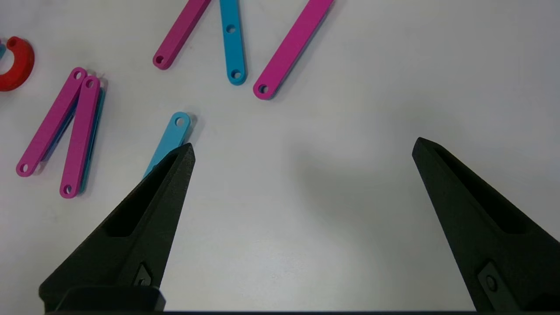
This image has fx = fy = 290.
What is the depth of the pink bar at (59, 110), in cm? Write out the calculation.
Real span ≈ 12.8 cm
Edge pixels: (21, 176), (84, 69)
Span in pixels = √((84 − 21)² + (176 − 69)²) = 124 px
Depth = focal length × real span / span in pixels = 290 × 12.8 / 124 = 29.9 cm
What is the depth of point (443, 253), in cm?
22.5
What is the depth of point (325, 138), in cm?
25.8
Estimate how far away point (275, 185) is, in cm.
25.8
